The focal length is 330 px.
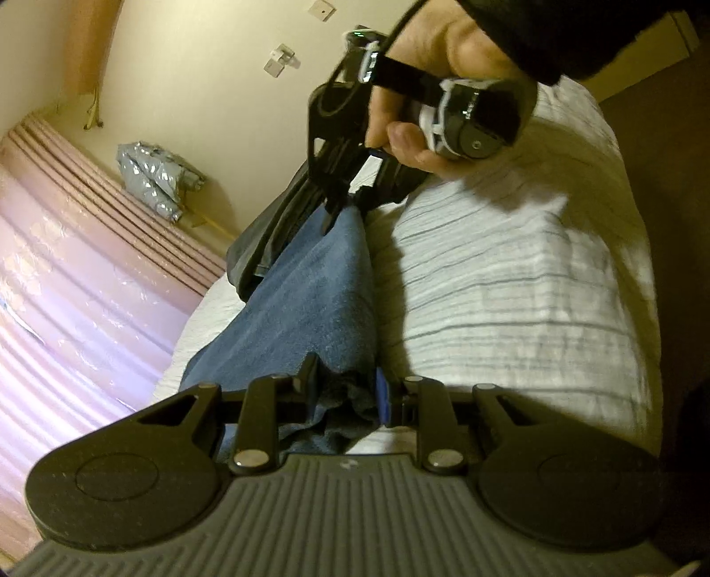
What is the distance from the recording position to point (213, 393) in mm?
81

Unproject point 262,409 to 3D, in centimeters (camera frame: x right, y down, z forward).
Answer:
(-2.2, 3.0, 7.7)

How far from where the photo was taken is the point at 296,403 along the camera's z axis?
0.091 meters

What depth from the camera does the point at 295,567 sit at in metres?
0.036

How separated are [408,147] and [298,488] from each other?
156 millimetres

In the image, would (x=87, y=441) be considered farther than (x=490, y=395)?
No

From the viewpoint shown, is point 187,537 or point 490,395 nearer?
point 187,537

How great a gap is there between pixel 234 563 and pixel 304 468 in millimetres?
26

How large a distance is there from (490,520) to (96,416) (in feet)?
5.970

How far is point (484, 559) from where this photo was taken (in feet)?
0.117

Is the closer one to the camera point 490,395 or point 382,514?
point 382,514

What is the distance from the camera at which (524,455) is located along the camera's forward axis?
0.185 ft

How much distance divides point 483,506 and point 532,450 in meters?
0.019

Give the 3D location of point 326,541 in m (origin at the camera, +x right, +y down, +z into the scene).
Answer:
(-0.004, 0.040, 0.042)

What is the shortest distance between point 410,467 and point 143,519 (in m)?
0.052

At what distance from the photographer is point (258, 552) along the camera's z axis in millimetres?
38

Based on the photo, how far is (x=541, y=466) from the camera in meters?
0.053

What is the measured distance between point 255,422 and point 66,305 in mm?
1924

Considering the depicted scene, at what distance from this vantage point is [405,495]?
0.052 meters

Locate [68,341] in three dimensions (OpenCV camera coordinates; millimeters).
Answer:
(-1460, 269, 1229)

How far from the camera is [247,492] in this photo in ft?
0.169
